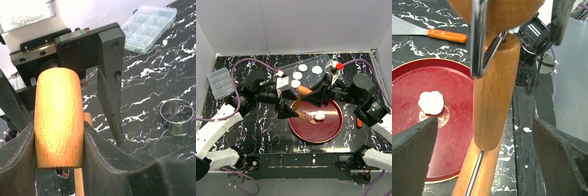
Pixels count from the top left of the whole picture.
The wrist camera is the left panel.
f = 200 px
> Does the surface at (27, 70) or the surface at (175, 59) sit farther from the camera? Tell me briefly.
I think the surface at (175, 59).
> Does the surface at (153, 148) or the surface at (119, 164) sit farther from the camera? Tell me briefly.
I think the surface at (153, 148).
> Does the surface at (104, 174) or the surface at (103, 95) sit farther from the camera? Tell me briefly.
I think the surface at (103, 95).
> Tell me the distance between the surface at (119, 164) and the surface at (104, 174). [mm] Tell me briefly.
Around 10 mm.
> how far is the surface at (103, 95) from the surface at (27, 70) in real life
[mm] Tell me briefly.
Somewhere around 86 mm.
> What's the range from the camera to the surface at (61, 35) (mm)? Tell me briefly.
Its depth is about 178 mm.
